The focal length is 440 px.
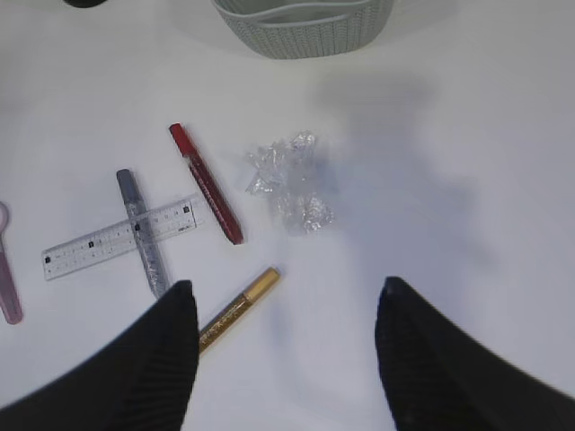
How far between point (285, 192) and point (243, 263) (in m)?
0.072

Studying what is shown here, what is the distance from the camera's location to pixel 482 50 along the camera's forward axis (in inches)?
15.36

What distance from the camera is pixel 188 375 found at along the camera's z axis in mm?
108

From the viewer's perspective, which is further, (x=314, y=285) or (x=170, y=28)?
(x=170, y=28)

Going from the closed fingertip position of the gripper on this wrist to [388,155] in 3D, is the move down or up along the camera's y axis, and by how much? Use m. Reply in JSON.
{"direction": "up", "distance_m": 0.063}

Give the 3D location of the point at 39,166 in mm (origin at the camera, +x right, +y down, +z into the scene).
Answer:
(-247, -32, 438)

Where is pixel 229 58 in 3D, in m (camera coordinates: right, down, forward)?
(-0.058, -0.135, 0.428)

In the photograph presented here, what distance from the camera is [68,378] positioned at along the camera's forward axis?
74mm

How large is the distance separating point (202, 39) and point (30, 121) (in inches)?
7.60

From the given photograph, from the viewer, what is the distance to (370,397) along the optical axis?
352 mm

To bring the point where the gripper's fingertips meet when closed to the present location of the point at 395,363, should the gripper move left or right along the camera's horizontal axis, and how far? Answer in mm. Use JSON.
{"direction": "right", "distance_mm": 26}

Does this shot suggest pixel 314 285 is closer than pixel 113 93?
Yes

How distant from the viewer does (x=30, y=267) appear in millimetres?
418

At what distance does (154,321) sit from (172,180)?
0.332 meters

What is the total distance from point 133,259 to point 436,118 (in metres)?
0.298

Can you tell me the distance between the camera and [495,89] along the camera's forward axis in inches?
15.02

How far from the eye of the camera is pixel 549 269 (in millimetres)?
348

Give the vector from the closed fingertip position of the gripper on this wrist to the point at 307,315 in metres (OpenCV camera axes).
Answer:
(0.016, 0.073, 0.249)

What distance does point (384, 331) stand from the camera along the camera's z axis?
111 mm

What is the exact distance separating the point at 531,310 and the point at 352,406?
0.520ft

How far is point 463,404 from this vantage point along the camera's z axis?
6.8 cm

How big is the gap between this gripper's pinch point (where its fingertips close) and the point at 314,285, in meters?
0.258

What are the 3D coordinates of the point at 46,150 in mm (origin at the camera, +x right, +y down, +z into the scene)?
(-241, -48, 440)

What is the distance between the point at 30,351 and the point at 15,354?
15 millimetres

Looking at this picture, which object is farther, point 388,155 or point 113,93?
point 113,93
